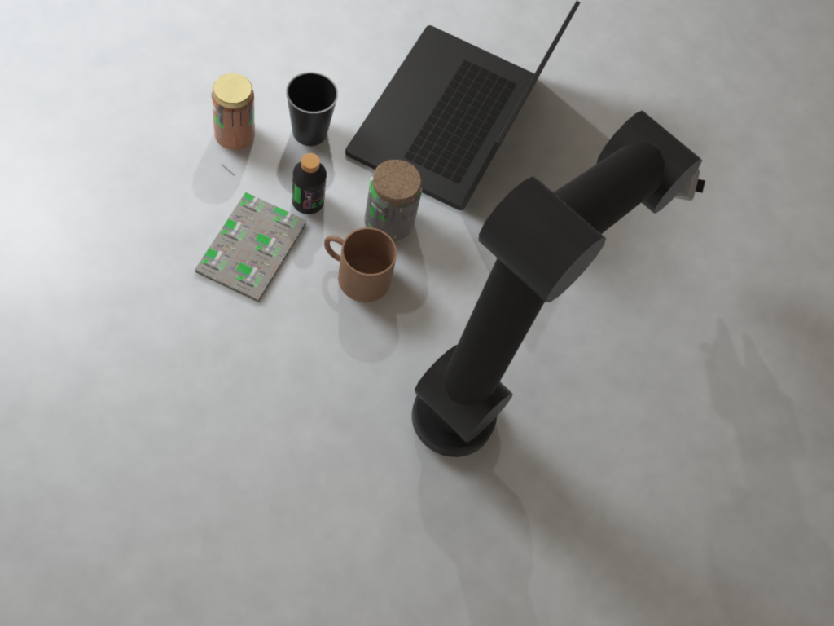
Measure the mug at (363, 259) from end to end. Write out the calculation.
Actual span ≈ 12.0 cm
Opposite edges: (356, 230), (373, 300)
Span in pixels = √((373 − 356)² + (300 − 230)²) = 72 px
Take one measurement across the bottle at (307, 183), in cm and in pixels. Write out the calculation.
Actual span ≈ 5.4 cm
Opposite edges: (292, 183), (325, 184)
Span in pixels = √((325 − 292)² + (184 − 183)²) = 33 px
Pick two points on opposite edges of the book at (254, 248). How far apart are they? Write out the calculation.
Actual span ≈ 12.0 cm
Opposite edges: (221, 228), (280, 264)
Span in pixels = √((280 − 221)² + (264 − 228)²) = 69 px
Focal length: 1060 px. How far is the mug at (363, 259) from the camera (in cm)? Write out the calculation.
Depth = focal length × actual span ÷ span in pixels = 1060 × 12.0 ÷ 72 = 176.7 cm
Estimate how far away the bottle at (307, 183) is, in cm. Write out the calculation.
Depth = focal length × actual span ÷ span in pixels = 1060 × 5.4 ÷ 33 = 173.5 cm
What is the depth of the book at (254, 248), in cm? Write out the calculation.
Depth = focal length × actual span ÷ span in pixels = 1060 × 12.0 ÷ 69 = 184.3 cm
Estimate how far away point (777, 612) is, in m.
1.624
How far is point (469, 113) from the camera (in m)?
1.966
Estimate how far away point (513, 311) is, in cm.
131.9
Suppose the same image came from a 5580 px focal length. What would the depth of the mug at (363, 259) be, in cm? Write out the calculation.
Depth = focal length × actual span ÷ span in pixels = 5580 × 12.0 ÷ 72 = 930.0 cm
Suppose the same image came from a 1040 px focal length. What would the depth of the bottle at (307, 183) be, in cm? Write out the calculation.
Depth = focal length × actual span ÷ span in pixels = 1040 × 5.4 ÷ 33 = 170.2 cm
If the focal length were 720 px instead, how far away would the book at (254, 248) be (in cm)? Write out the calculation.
Depth = focal length × actual span ÷ span in pixels = 720 × 12.0 ÷ 69 = 125.2 cm
